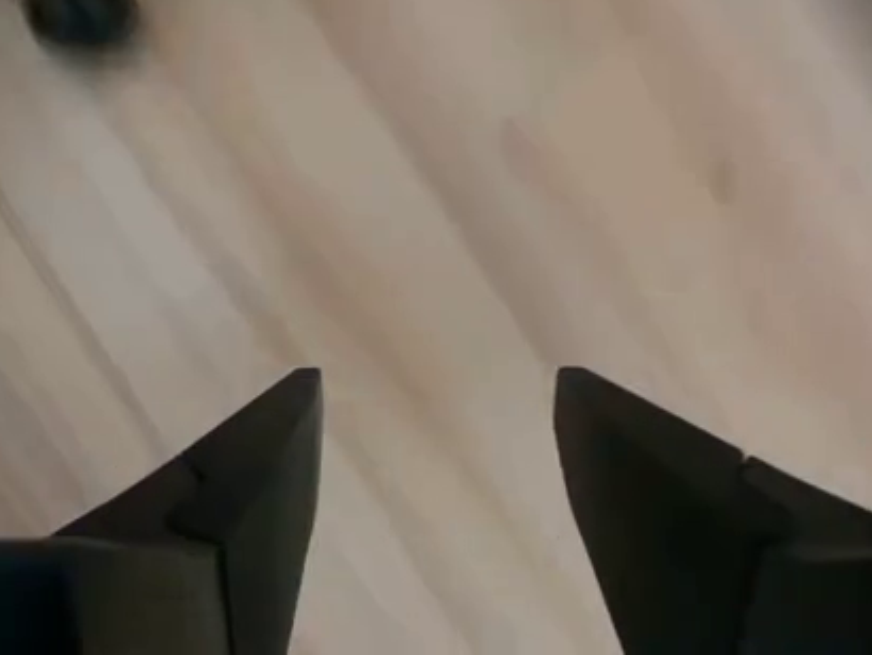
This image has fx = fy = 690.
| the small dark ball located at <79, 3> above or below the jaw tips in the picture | Above |
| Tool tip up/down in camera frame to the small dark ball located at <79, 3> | Up |
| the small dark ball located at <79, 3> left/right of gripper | Left |
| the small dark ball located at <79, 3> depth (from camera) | 0.158 meters |
